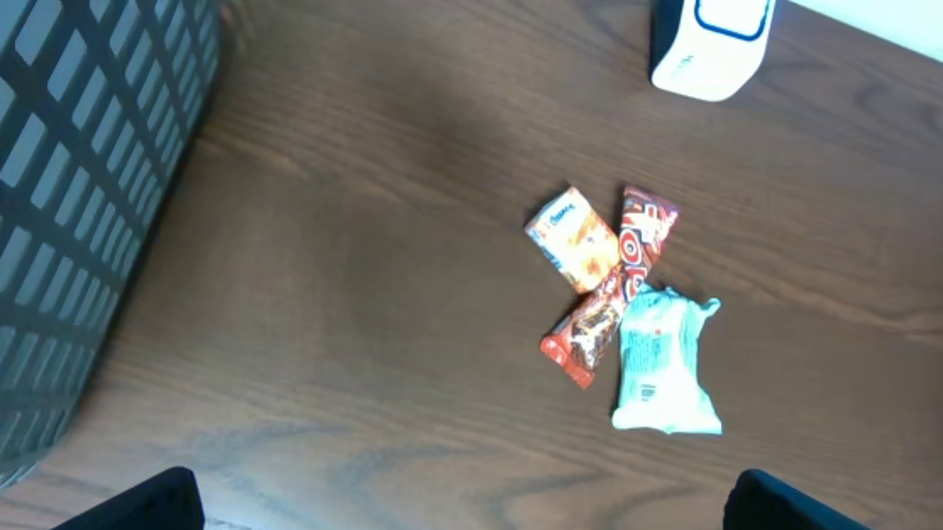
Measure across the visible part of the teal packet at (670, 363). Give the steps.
Physical size: about 11.9 cm
Edge pixels: (665, 432), (676, 294)
Size in the image = sqrt((676 - 665)^2 + (432 - 294)^2) = 138 px
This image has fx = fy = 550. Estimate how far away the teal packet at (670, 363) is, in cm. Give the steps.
Depth = focal length * physical size / size in the image = 550 * 11.9 / 138 = 47.4 cm
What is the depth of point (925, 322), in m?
0.560
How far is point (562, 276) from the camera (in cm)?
46.9
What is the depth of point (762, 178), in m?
0.543
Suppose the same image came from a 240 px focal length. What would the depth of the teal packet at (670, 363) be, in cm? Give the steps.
Depth = focal length * physical size / size in the image = 240 * 11.9 / 138 = 20.7 cm
